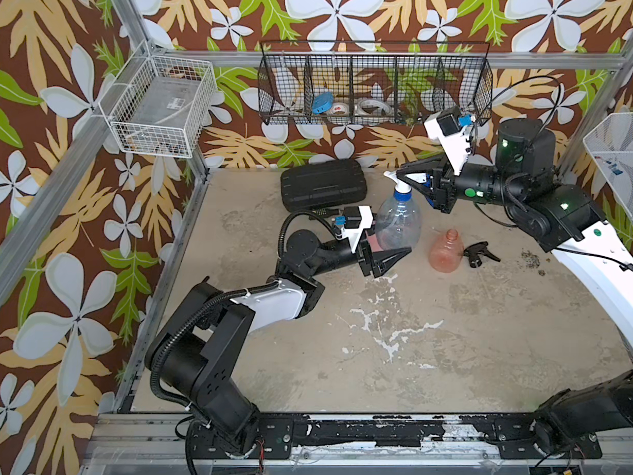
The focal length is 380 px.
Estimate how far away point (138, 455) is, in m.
0.74
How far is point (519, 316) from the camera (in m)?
0.94
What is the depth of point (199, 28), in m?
0.91
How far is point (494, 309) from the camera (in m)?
0.94
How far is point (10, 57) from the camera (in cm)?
58.3
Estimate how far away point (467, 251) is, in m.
1.03
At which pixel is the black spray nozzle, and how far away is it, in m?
(475, 251), 1.028 m
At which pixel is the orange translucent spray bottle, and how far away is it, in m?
(445, 252), 1.021 m
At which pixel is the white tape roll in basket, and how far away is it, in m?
(368, 106), 0.996 m
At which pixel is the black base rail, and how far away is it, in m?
(270, 439), 0.749 m
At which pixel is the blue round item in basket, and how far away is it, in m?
(322, 103), 0.959 m
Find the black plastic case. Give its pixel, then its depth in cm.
(326, 186), 110.7 cm
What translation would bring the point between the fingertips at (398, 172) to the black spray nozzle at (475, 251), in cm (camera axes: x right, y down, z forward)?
24.9, 17.8, 40.1
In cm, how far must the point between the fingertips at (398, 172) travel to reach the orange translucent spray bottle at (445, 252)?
46.3
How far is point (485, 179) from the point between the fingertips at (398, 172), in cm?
14.5
